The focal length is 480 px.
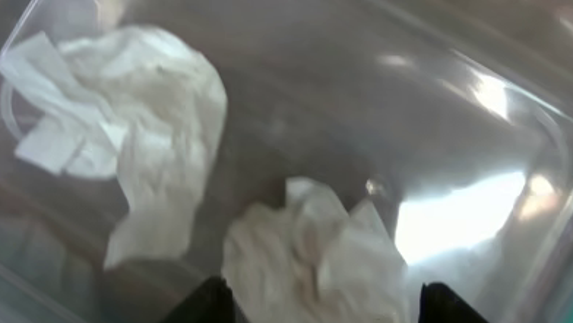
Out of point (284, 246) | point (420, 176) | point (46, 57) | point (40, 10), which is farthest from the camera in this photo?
point (40, 10)

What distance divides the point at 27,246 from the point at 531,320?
10.04 inches

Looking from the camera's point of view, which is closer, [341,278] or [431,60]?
[341,278]

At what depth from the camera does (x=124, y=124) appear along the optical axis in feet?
0.673

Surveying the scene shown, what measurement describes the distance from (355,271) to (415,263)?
45 millimetres

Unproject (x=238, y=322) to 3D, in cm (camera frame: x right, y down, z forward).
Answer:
(-2.3, 7.9, 24.3)

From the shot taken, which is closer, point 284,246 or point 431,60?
point 284,246

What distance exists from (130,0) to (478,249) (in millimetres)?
221

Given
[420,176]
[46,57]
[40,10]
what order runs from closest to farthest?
1. [46,57]
2. [420,176]
3. [40,10]

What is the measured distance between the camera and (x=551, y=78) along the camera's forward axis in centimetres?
22.6

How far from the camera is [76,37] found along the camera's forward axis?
0.258 metres

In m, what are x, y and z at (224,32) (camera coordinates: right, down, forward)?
(-0.032, -0.068, 0.249)

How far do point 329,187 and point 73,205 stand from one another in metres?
0.132

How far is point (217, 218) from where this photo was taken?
0.808ft

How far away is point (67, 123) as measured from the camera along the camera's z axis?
210 millimetres

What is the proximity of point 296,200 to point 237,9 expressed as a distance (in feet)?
0.349

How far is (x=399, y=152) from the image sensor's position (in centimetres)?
23.5

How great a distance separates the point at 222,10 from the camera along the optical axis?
249 millimetres

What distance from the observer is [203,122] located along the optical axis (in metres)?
0.222

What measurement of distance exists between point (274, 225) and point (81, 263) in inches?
4.28

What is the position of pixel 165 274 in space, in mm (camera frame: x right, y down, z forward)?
(-60, 56, 249)

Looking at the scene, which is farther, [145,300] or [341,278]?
[145,300]

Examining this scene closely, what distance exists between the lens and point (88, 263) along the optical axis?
25.4cm
